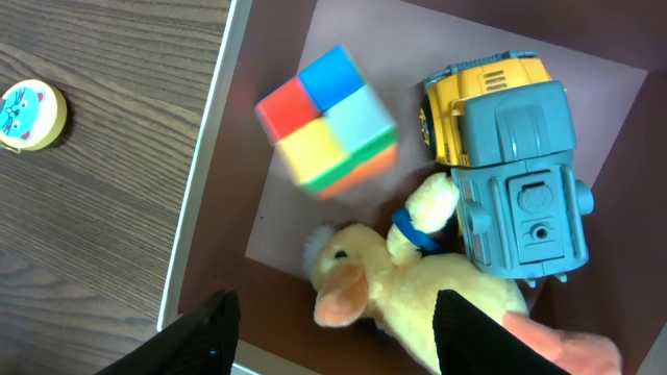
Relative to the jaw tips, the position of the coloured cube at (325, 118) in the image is higher.
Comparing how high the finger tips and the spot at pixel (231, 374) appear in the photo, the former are higher.
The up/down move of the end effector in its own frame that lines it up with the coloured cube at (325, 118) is 3.4 centimeters up.
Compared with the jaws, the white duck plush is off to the right.
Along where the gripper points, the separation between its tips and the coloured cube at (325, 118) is 8.5 centimeters.
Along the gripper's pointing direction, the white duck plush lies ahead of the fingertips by 6.3 centimeters.
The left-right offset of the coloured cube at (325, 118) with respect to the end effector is 0.3 centimeters left.
